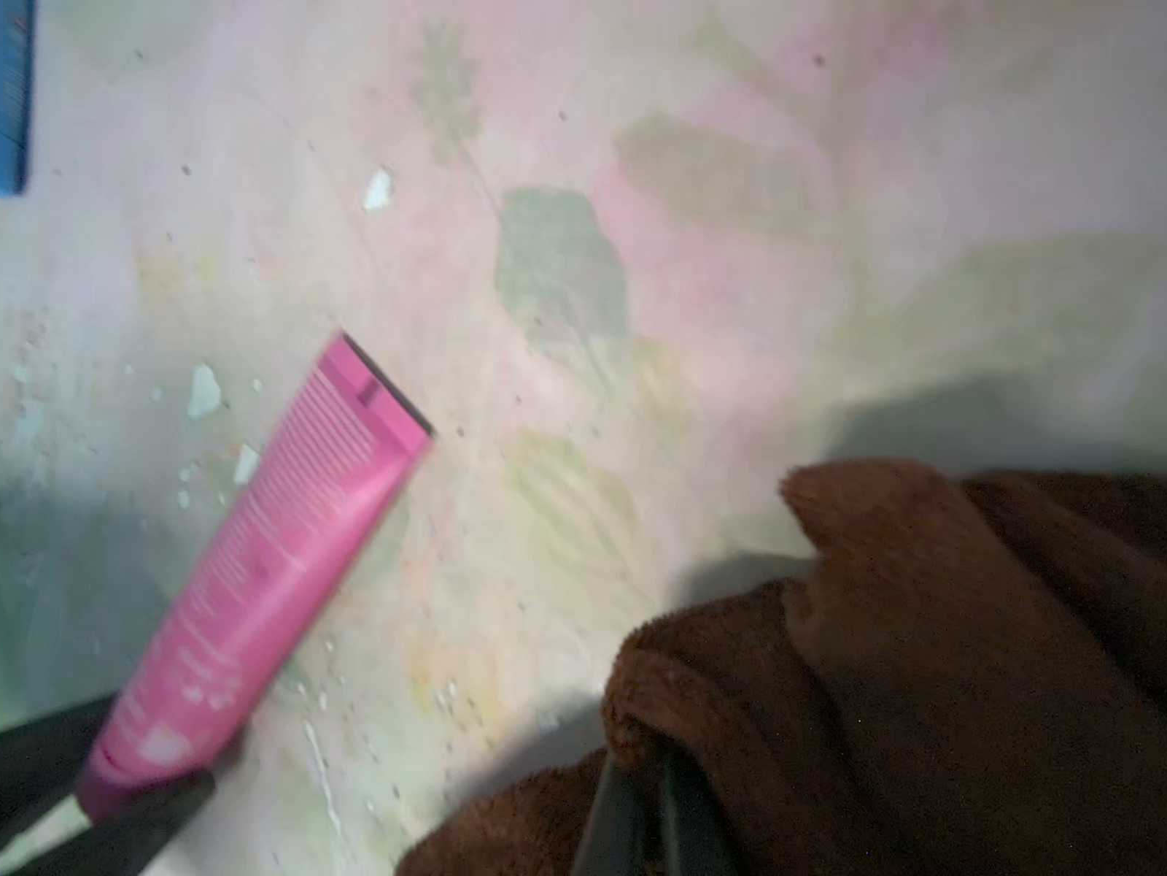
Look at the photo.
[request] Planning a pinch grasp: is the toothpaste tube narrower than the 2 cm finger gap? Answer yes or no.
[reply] no
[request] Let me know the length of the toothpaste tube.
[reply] 13.7 cm
